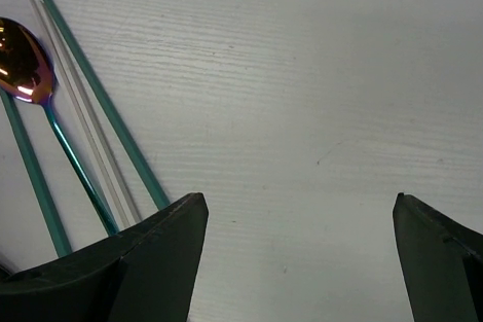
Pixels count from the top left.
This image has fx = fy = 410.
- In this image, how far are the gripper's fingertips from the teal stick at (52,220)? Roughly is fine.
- It's 185 mm.
